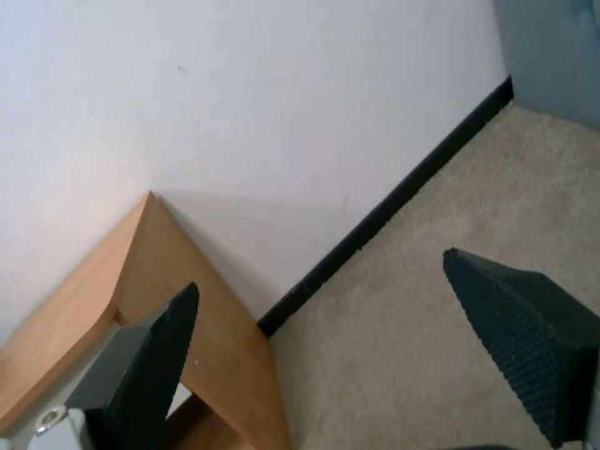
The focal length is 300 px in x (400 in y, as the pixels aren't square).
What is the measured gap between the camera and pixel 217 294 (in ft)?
2.247

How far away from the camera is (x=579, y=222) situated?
574 millimetres

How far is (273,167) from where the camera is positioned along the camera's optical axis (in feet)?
2.332

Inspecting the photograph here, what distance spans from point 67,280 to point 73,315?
24.2cm

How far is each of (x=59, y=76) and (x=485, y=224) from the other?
896 millimetres

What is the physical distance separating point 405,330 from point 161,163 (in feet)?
1.925

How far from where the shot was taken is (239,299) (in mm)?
796

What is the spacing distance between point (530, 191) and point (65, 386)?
2.908 ft

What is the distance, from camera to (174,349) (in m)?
0.106

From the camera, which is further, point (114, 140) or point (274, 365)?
point (274, 365)

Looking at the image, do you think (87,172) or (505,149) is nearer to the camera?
(87,172)

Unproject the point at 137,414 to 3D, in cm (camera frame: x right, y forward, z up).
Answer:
(-4.6, 8.5, -3.9)

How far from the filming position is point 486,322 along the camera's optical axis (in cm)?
10.1

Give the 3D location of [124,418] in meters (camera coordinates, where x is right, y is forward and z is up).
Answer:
(-0.046, 0.078, -0.037)

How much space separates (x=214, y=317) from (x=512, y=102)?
0.881 m

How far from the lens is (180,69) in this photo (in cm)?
59.5

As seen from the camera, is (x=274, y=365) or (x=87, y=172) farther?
(x=274, y=365)

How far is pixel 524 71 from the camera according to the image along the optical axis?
2.442ft

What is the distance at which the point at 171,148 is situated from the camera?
637mm

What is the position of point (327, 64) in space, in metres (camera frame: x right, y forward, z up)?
(0.058, 0.666, 0.274)

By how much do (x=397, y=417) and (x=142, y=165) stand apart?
63.5 centimetres
